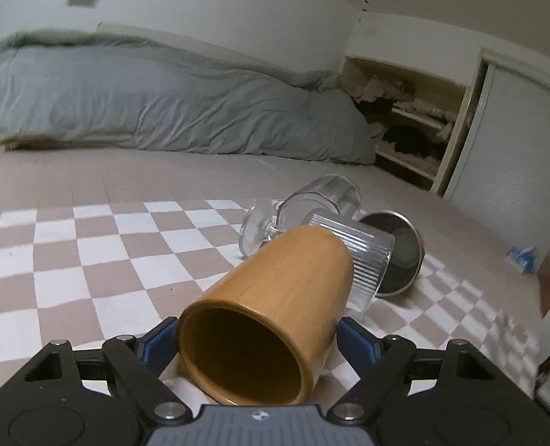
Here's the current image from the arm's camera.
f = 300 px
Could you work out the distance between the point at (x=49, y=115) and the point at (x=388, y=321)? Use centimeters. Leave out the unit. 83.9
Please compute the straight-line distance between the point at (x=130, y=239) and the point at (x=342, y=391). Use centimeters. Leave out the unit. 21.0
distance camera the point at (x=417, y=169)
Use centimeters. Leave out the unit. 149.0
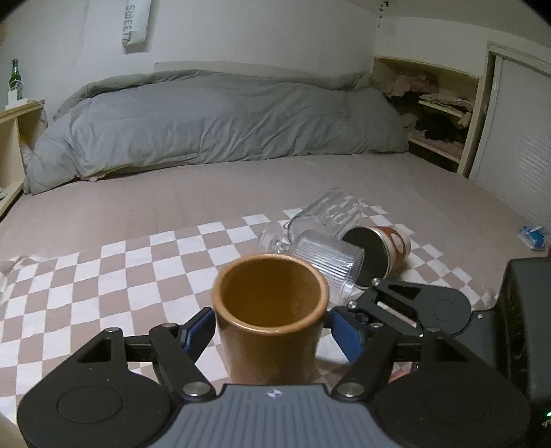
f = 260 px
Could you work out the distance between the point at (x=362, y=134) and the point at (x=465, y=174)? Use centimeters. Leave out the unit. 64.8
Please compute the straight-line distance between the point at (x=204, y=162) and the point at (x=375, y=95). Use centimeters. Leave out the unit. 120.7
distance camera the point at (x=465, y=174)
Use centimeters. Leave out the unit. 119.1
